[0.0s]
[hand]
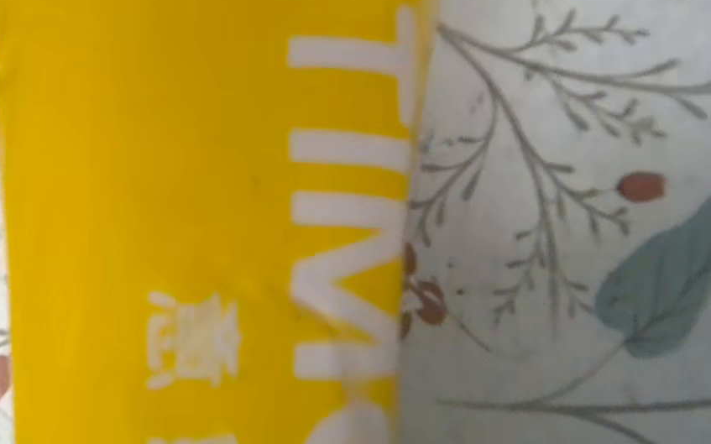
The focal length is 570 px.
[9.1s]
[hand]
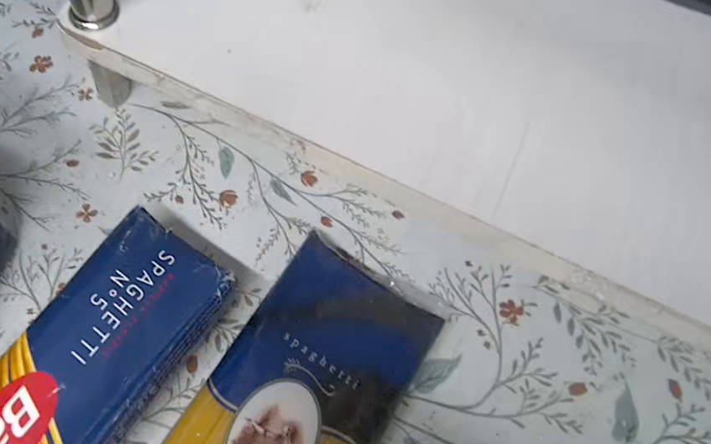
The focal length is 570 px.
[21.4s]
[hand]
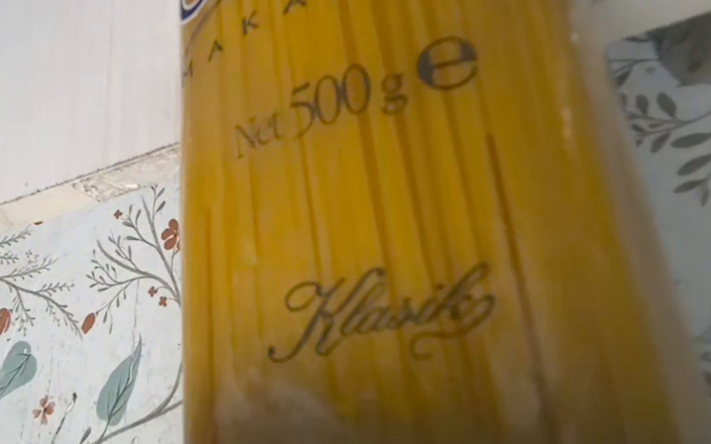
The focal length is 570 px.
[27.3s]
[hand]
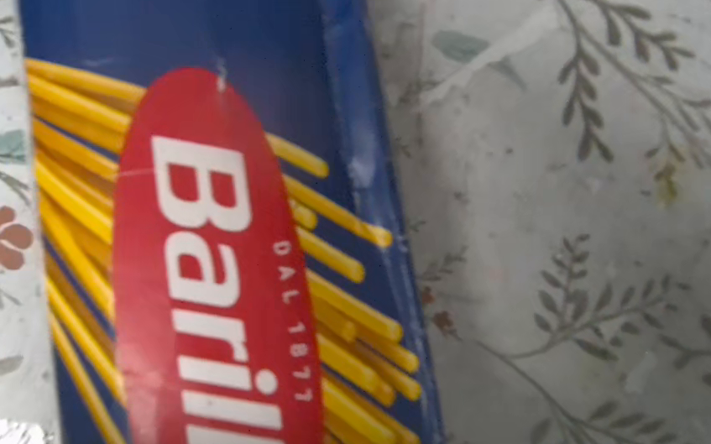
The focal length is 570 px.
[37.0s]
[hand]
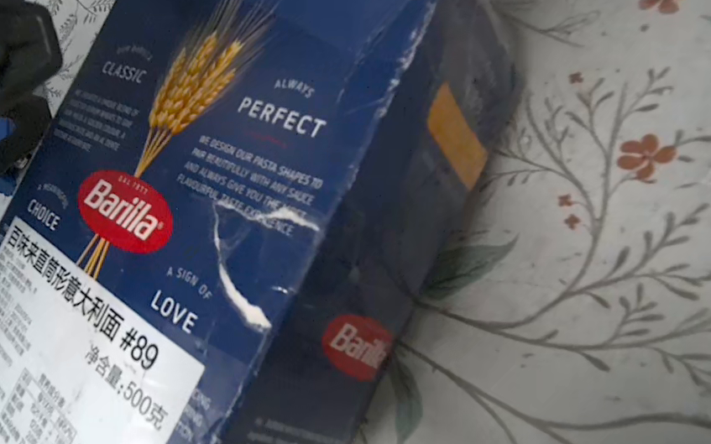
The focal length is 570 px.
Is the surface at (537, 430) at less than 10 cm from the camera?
No.
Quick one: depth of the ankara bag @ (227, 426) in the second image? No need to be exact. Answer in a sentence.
The range from the camera to the ankara bag @ (227, 426) in the second image is 25 cm.
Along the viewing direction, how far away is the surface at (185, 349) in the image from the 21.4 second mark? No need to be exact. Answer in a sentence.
The distance between the lens and the surface at (185, 349) in the image from the 21.4 second mark is 10 cm.
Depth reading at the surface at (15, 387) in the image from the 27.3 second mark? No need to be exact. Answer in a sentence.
The distance between the lens and the surface at (15, 387) in the image from the 27.3 second mark is 12 cm.
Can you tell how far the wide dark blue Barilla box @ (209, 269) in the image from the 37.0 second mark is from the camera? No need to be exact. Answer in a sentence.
In camera coordinates, the wide dark blue Barilla box @ (209, 269) in the image from the 37.0 second mark has a depth of 14 cm.
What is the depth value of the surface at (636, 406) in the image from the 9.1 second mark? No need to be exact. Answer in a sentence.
The surface at (636, 406) in the image from the 9.1 second mark has a depth from the camera of 33 cm.
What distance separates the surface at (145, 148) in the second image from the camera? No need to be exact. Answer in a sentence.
The z-distance from the camera to the surface at (145, 148) in the second image is 35 cm.
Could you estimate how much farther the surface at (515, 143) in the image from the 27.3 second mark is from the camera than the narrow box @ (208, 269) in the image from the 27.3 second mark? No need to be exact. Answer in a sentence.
The surface at (515, 143) in the image from the 27.3 second mark sits deeper in the scene than the narrow box @ (208, 269) in the image from the 27.3 second mark, by 6 cm.
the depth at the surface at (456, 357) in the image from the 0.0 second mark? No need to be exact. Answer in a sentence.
The camera sees the surface at (456, 357) in the image from the 0.0 second mark at a depth of 11 cm.
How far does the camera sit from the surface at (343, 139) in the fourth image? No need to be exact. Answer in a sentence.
The depth of the surface at (343, 139) in the fourth image is 10 cm.
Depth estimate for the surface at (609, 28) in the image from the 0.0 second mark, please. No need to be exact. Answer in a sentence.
The range from the camera to the surface at (609, 28) in the image from the 0.0 second mark is 12 cm.
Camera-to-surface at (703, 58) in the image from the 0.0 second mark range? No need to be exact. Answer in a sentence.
The estimated depth of the surface at (703, 58) in the image from the 0.0 second mark from the camera is 12 cm.
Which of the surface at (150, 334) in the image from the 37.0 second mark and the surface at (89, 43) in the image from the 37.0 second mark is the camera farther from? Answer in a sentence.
Comparing how far the surface at (150, 334) in the image from the 37.0 second mark and the surface at (89, 43) in the image from the 37.0 second mark are from the camera, the farther is the surface at (89, 43) in the image from the 37.0 second mark.
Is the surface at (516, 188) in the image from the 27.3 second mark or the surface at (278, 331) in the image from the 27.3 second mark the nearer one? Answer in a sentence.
Measured from the camera, the closer of the surface at (516, 188) in the image from the 27.3 second mark and the surface at (278, 331) in the image from the 27.3 second mark is the surface at (278, 331) in the image from the 27.3 second mark.
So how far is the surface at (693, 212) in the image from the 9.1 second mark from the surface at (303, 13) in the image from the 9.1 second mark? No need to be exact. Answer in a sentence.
The segment joining the surface at (693, 212) in the image from the 9.1 second mark and the surface at (303, 13) in the image from the 9.1 second mark has a length of 22 cm.
